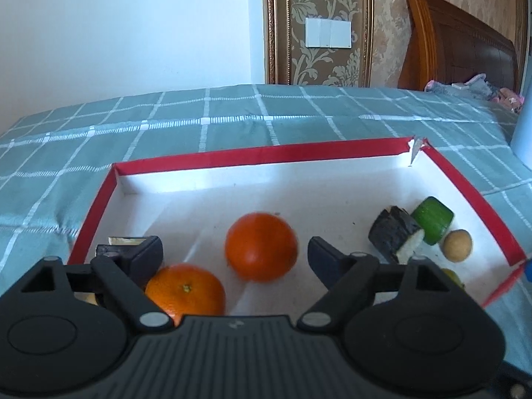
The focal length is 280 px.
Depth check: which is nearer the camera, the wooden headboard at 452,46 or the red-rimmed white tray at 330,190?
red-rimmed white tray
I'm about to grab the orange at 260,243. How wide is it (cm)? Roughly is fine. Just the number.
4
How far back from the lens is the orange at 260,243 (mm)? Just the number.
144
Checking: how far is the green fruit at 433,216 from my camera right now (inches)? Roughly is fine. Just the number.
7
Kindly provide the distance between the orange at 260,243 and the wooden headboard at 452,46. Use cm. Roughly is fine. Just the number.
131
